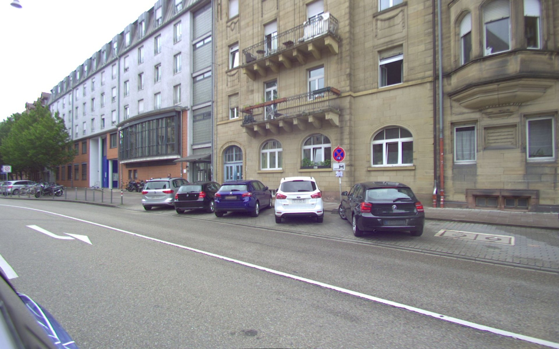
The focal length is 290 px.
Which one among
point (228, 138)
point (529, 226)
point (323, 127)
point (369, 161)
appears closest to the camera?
point (529, 226)

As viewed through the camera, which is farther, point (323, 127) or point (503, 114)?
point (323, 127)

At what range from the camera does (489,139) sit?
37.0ft

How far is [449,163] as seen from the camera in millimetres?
11972

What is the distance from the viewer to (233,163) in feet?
69.4

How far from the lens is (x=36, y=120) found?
43.3 metres

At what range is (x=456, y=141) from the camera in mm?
12081

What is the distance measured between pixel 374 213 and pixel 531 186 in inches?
288

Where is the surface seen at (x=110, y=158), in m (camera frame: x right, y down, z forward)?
(-20.29, -1.77, 35.83)

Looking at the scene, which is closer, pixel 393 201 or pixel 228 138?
pixel 393 201

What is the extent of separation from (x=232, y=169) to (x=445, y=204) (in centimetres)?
1518

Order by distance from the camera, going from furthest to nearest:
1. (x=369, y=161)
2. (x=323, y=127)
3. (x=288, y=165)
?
(x=288, y=165) > (x=323, y=127) > (x=369, y=161)

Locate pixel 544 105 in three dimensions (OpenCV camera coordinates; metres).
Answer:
(9.38, -2.32, 10.12)

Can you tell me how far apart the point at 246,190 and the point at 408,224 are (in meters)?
6.22

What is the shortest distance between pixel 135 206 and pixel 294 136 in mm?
10271

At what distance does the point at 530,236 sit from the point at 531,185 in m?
4.03

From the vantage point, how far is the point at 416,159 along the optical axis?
12.8 m

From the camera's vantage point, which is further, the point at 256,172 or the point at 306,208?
the point at 256,172

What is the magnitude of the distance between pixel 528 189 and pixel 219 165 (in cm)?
1750

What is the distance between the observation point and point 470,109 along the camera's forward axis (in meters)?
11.5

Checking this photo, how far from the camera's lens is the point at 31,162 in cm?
4375

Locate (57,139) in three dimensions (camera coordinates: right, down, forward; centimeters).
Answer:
(-2863, -431, 3816)

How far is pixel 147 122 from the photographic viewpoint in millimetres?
27389
